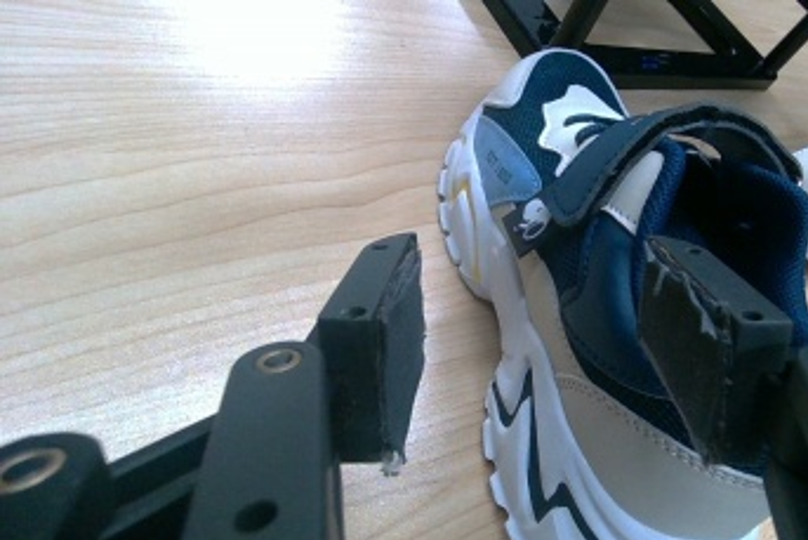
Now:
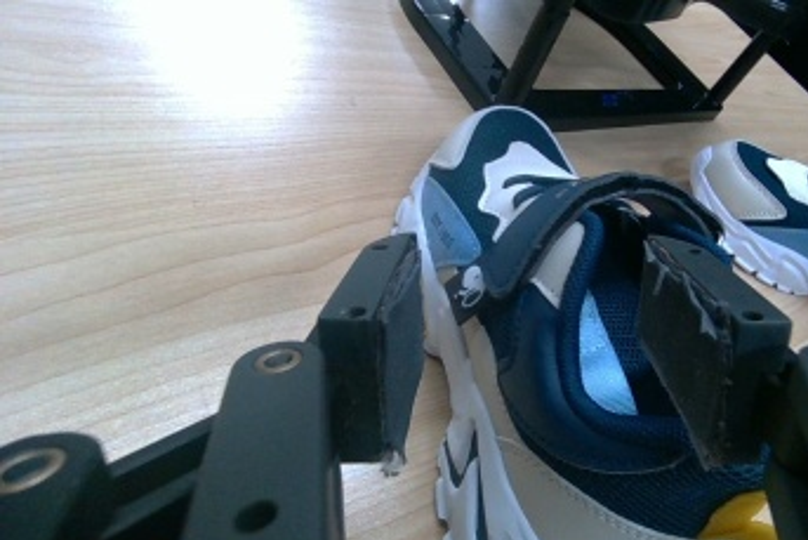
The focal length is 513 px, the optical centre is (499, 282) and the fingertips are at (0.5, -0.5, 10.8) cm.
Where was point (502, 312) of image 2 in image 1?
[567, 244]
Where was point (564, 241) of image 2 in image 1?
[640, 168]
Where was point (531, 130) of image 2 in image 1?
[589, 75]
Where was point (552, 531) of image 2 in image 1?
[610, 469]
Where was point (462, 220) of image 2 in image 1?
[522, 156]
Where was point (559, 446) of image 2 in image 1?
[631, 377]
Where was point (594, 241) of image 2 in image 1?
[677, 166]
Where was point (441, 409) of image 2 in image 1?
[490, 352]
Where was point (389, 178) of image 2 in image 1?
[440, 120]
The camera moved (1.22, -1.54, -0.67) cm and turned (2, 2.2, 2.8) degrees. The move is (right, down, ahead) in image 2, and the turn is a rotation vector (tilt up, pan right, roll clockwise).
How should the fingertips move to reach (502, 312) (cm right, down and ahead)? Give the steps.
In image 1: (567, 244)
Lens distortion: small
With the camera's turn undone = (567, 244) rotated by (-2, -2.2, -2.8) degrees = (545, 259)
Shift in y = 259 − 312 = -53 px
Pixels from centre = 259 − 282 = -23 px
Depth = (focal length × move down − pixels from centre × move ahead) / shift = (513 × (-1.54) − (-23) × (-0.67)) / (-53) = (-790.02 − 15.41) / (-53) = -805.43 / (-53) = 15.2 cm
Right of the camera = (x − centre x) × depth / focal length = (502 − 499) × 15.2 / 513 = 0.1 cm
Down from the camera = (y − centre y) × depth / focal length = (312 − 282) × 15.2 / 513 = 0.9 cm
From the fingertips = (right, down, depth) − fingertips = (0.1, 0.9, 15.2) − (0.5, -0.5, 10.8) = (-0.4, 1.4, 4.4) cm
Would the fingertips close on that exact spot? no
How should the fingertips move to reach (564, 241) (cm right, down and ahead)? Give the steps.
In image 1: (640, 168)
Lens distortion: small
With the camera's turn undone = (640, 168) rotated by (-2, -2.2, -2.8) degrees = (613, 181)
Shift in y = 181 − 241 = -60 px
Pixels from centre = 181 − 282 = -101 px
Depth = (focal length × move down − pixels from centre × move ahead) / shift = (513 × (-1.54) − (-101) × (-0.67)) / (-60) = (-790.02 − 67.67) / (-60) = -857.69 / (-60) = 14.3 cm
Right of the camera = (x − centre x) × depth / focal length = (564 − 499) × 14.3 / 513 = 1.8 cm
Down from the camera = (y − centre y) × depth / focal length = (241 − 282) × 14.3 / 513 = -1.1 cm
From the fingertips = (right, down, depth) − fingertips = (1.8, -1.1, 14.3) − (0.5, -0.5, 10.8) = (1.3, -0.6, 3.5) cm
Would the fingertips close on that exact spot? no
